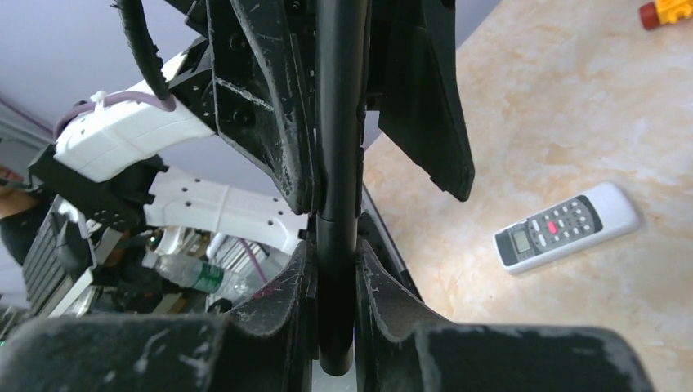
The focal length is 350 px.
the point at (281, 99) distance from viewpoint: 11.4 cm
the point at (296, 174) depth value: 11.7 cm
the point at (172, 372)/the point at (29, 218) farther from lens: the point at (29, 218)
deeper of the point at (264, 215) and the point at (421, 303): the point at (264, 215)
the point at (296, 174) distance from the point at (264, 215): 34.7 cm
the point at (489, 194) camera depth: 46.3 cm
